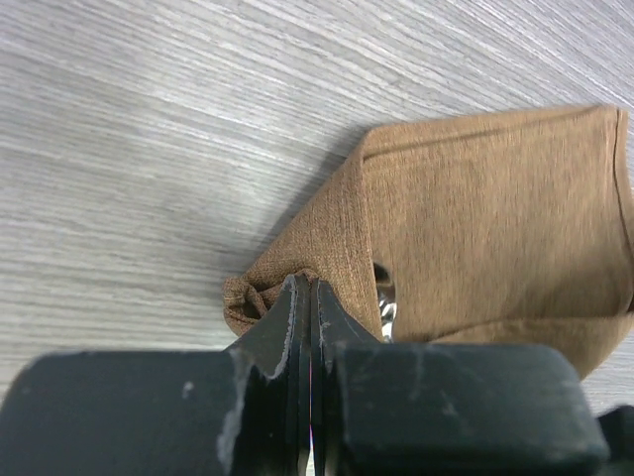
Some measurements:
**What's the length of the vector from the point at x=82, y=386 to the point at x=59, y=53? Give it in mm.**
approx. 135 mm

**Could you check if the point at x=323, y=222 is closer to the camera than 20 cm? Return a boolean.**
true

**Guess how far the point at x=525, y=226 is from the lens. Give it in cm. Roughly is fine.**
approx. 24 cm

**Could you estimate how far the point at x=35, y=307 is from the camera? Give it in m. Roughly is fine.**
approx. 0.13 m

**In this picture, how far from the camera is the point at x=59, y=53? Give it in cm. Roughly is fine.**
approx. 13 cm

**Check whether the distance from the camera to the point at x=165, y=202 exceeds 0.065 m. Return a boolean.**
true

